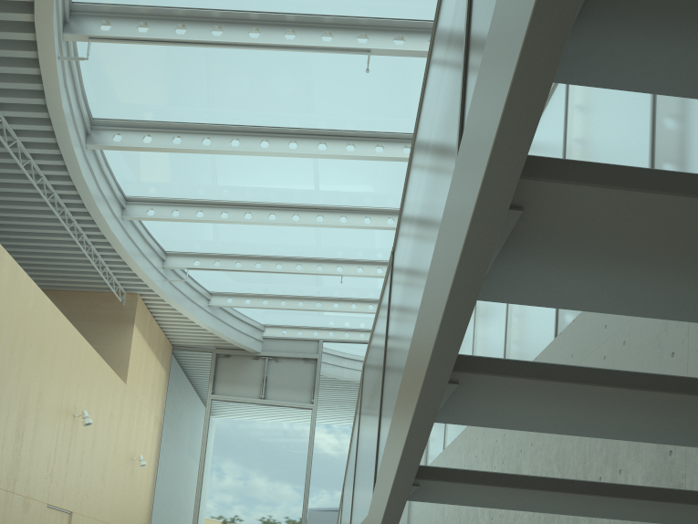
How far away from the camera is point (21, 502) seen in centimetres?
748

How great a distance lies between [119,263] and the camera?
10965 mm

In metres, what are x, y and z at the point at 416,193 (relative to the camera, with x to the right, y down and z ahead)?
(0.19, -0.18, 2.35)

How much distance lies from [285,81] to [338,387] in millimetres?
7811

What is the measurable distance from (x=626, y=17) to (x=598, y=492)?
127 centimetres

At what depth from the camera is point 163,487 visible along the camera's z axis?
1373 cm

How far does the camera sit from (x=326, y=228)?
10910 mm

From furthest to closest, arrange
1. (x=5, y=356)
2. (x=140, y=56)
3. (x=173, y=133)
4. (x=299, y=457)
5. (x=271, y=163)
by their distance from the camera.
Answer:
(x=299, y=457), (x=271, y=163), (x=173, y=133), (x=140, y=56), (x=5, y=356)

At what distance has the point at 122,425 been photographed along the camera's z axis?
37.1 ft

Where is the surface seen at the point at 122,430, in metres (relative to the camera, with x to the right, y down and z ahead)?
(-3.37, 2.45, 11.32)

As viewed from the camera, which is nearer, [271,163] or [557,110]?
[557,110]

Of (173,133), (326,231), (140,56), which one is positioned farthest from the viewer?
(326,231)

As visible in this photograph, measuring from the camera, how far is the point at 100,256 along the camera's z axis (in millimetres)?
10698

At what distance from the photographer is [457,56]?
1.77 meters

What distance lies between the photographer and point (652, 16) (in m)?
1.14

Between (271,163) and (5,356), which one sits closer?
(5,356)

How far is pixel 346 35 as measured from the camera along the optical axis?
7171mm

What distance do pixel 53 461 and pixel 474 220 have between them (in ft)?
27.2

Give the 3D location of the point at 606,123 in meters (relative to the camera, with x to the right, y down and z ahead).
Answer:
(1.80, -0.92, 5.87)

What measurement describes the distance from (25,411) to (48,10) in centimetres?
361

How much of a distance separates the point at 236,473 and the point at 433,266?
13.1 m

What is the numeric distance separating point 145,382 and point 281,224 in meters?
4.21

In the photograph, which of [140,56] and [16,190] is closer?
[140,56]
